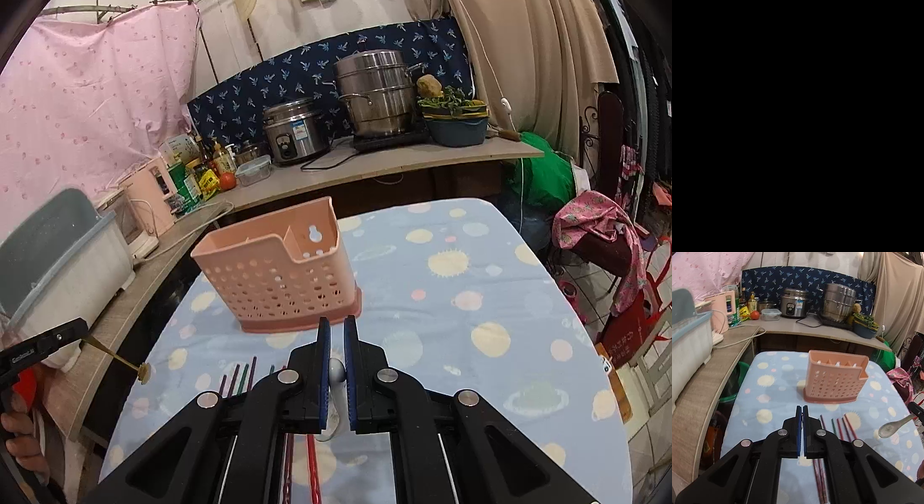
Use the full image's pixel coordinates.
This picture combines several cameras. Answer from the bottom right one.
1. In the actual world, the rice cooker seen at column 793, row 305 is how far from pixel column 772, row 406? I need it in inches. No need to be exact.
33 inches.
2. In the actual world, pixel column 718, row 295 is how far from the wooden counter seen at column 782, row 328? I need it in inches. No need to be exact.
19 inches.
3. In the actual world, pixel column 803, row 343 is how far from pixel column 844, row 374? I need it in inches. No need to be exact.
24 inches.
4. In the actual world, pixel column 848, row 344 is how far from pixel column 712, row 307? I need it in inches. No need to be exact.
39 inches.
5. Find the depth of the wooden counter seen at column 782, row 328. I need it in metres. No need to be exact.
0.74 metres.
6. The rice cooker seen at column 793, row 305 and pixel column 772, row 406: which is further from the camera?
The rice cooker seen at column 793, row 305.
